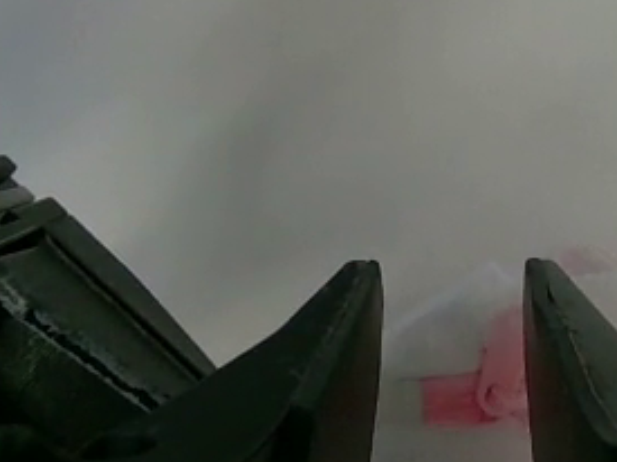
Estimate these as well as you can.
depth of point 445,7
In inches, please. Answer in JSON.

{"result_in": 11.3}

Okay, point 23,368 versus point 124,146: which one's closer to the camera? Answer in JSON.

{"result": "point 23,368"}

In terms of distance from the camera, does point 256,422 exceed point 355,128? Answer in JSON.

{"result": false}

